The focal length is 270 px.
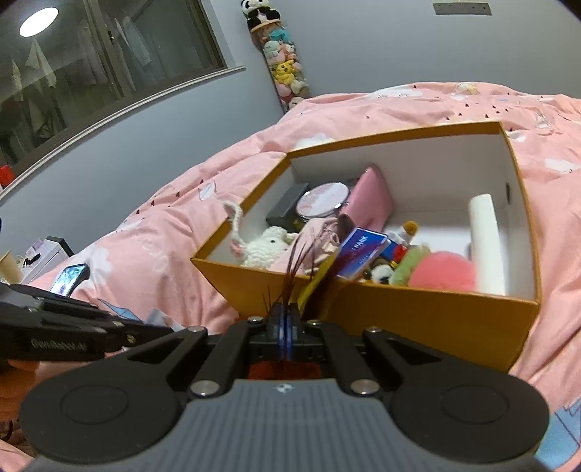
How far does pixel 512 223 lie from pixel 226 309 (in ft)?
1.132

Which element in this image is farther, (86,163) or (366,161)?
(86,163)

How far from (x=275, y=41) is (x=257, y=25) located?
0.219 metres

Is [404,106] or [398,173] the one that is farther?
[404,106]

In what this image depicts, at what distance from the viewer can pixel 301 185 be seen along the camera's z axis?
14.66 inches

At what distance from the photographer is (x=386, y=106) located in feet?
1.807

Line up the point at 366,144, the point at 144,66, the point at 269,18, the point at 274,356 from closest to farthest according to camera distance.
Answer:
1. the point at 274,356
2. the point at 366,144
3. the point at 144,66
4. the point at 269,18

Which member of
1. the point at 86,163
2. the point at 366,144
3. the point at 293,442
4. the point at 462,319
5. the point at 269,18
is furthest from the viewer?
the point at 269,18

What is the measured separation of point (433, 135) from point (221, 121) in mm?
1752

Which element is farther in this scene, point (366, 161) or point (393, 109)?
point (393, 109)

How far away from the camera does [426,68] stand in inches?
57.25

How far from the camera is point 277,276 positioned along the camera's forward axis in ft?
0.626

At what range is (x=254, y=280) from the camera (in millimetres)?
219

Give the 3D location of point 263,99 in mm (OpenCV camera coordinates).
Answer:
(-180, -1181, 1995)

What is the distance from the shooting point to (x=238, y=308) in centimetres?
30.7

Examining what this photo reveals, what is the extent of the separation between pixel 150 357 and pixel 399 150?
313 mm

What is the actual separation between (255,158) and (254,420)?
57.9 cm

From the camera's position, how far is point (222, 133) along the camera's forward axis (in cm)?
174.3

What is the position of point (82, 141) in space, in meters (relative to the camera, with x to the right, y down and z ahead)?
(-1.027, -0.522, 1.018)

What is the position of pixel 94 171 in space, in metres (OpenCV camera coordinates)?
(-0.977, -0.374, 1.102)

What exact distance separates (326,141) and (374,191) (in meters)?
0.307

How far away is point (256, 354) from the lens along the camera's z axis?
0.295ft

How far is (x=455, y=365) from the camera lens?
0.057 metres
